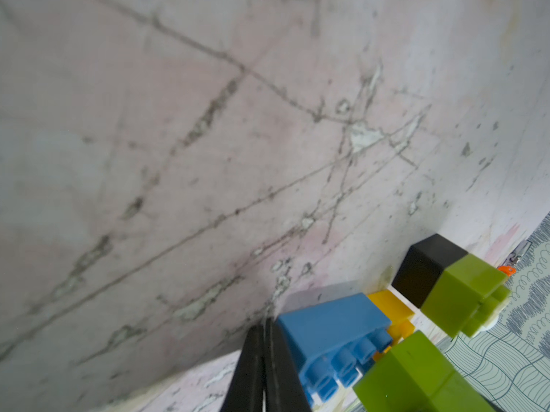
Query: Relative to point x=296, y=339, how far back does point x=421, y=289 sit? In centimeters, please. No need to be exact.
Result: 5 centimetres
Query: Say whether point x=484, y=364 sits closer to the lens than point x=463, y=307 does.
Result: no
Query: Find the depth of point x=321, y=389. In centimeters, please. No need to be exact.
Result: 10 centimetres
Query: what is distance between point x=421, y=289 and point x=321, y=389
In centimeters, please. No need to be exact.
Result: 9 centimetres
